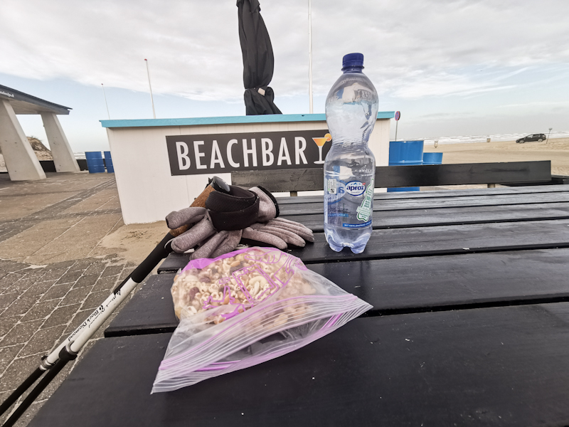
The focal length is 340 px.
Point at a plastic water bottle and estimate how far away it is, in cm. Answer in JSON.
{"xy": [350, 157], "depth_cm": 55.7}
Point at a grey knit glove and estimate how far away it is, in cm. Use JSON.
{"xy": [200, 234], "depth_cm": 48.2}
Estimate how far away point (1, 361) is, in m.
0.80
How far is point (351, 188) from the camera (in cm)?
46.3
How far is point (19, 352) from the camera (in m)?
0.83
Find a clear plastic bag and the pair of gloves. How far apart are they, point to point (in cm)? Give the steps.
Clear plastic bag: at (248, 314), depth ≈ 30.9 cm
Pair of gloves: at (234, 223), depth ≈ 48.5 cm
Difference in the image plane ≈ 8.7 cm
Depth difference = 48.5 − 30.9 = 17.6 cm
Straight-line distance = √(difference in the image plane² + depth difference²) = √(8.7² + 17.6²) = 19.6 cm
